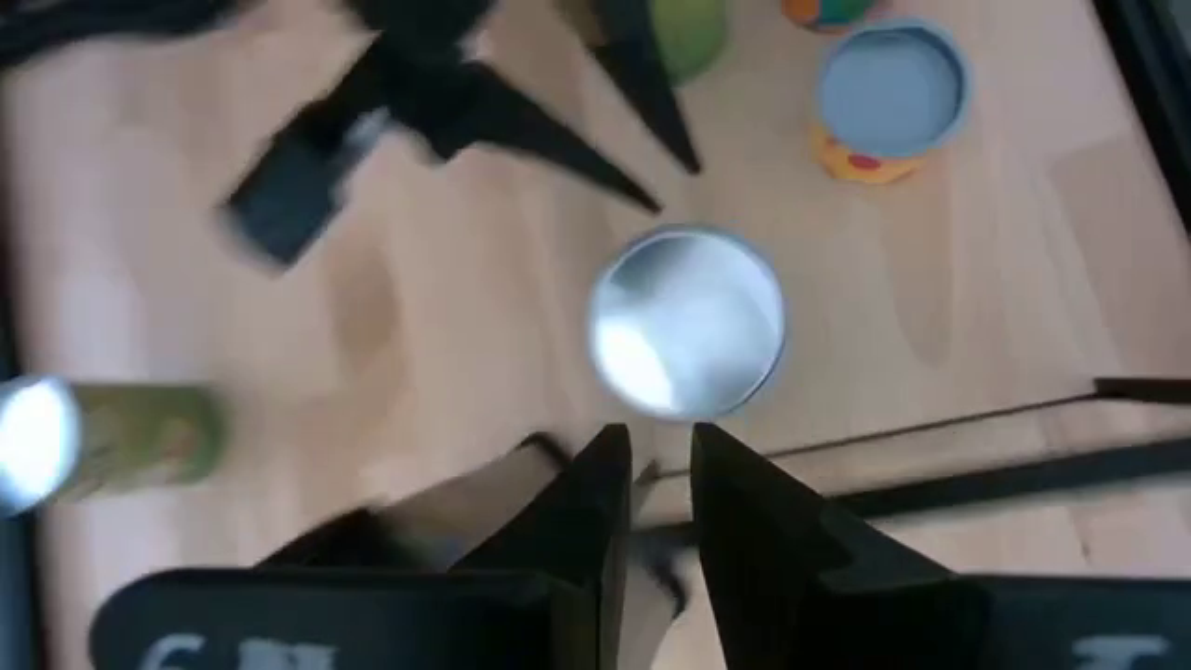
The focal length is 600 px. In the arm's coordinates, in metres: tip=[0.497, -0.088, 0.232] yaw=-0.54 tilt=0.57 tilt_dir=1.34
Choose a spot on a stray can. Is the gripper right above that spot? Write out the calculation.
Stray can: pixel (97, 438)
Where the gripper would land: (700, 454)
Gap right in the picture ~ -0.306 m
Gap up in the picture ~ 0.007 m
Picture right, in the arm's axes = (cos(yaw), sin(yaw)) = (cos(-0.54), sin(-0.54)) = (0.858, -0.514)
Picture up, in the arm's axes = (-sin(yaw), cos(yaw)) = (0.514, 0.858)
Move = gap right * picture right + gap up * picture up = -0.306 * (0.858, -0.514) + 0.007 * (0.514, 0.858) = (-0.259, 0.163) m
New position = tip + move = (0.497, -0.088) + (-0.259, 0.163) = (0.238, 0.075) m
Length of the move = sqrt((-0.259)**2 + 0.163**2) = 0.306 m
Lined up (within 0.02 m)? 0.306 >= 0.02, so no
